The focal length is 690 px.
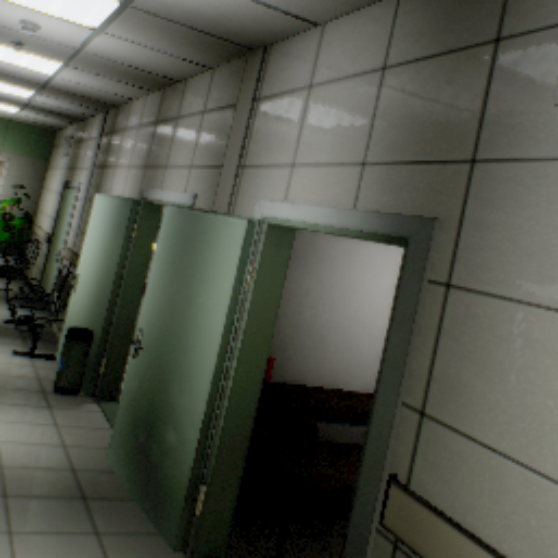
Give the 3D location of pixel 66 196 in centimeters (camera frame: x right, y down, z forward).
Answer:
(-366, -150, 1210)

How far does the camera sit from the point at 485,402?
93.9 inches

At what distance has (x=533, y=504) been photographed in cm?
215

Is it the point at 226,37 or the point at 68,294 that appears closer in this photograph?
the point at 226,37

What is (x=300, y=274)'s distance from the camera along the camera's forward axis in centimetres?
525

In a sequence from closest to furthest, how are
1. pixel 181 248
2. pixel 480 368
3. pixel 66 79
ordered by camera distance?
pixel 480 368 < pixel 181 248 < pixel 66 79

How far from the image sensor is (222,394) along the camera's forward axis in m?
4.35

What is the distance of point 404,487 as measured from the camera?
8.64 feet

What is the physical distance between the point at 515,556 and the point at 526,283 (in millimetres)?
832

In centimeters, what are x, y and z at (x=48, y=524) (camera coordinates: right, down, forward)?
(-138, 144, 447)

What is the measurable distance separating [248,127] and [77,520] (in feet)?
9.11

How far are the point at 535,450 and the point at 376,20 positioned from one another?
90.4 inches

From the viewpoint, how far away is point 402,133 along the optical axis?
3.09 metres

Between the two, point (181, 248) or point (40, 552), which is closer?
point (40, 552)

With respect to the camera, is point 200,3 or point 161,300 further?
point 161,300

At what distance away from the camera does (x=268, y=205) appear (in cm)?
423

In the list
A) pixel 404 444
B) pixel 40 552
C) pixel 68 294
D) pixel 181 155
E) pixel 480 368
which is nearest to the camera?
pixel 480 368

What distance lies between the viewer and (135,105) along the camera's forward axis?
8.53 metres

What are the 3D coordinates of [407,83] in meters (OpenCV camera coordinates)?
(0.60, -0.92, 3.12)

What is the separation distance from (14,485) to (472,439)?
3.57m

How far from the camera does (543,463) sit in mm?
2131

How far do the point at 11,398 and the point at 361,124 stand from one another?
4794 mm

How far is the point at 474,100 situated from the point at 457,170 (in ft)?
0.94
